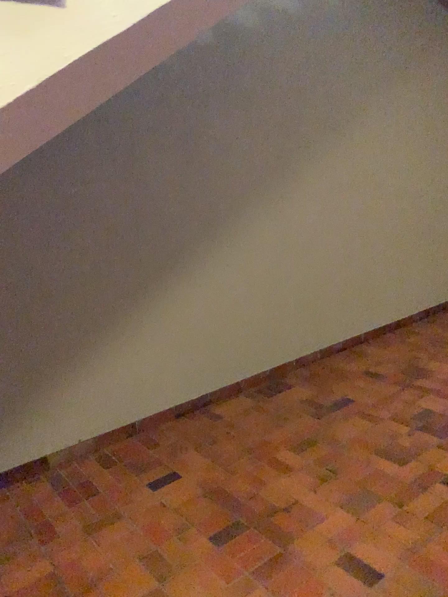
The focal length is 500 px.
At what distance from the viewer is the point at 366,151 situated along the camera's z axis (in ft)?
15.0

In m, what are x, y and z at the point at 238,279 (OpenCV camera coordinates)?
(0.12, -0.09, 3.87)

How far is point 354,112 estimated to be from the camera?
4418 millimetres

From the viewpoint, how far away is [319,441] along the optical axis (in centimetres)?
307

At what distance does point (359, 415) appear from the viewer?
3336 mm

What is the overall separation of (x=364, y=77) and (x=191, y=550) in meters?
4.02

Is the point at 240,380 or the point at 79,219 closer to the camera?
the point at 79,219

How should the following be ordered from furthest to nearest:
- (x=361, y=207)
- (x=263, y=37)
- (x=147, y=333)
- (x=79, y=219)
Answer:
1. (x=361, y=207)
2. (x=263, y=37)
3. (x=147, y=333)
4. (x=79, y=219)

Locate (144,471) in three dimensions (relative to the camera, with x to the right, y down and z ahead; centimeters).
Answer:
(-46, 105, 293)

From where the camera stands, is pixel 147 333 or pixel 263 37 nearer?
pixel 147 333

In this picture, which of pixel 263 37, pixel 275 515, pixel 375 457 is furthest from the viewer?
pixel 263 37

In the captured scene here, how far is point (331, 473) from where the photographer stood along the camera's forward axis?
107 inches

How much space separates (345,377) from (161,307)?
62.4 inches

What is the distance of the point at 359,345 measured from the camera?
183 inches

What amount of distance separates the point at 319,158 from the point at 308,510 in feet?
9.38

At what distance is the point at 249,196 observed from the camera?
384 centimetres

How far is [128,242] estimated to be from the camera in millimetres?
3279

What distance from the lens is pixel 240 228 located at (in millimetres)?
3822

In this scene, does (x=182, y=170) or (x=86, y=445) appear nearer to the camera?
(x=86, y=445)

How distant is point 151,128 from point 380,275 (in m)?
2.76

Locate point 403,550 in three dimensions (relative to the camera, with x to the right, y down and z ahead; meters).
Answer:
(0.77, 1.10, 2.13)

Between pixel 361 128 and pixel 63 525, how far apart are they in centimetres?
389

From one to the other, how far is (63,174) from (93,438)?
1701 millimetres
